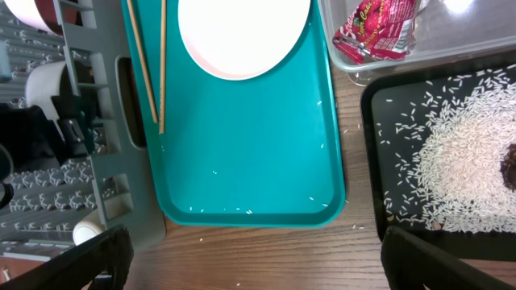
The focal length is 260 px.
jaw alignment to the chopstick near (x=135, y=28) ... left 192 mm, then up 67 mm
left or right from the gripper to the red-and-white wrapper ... right
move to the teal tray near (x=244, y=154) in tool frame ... left 18 mm, then down 97 mm, then forward 262 mm
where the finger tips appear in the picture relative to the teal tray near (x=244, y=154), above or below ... below
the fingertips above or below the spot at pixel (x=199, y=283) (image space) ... above
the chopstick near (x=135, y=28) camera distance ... 408 mm
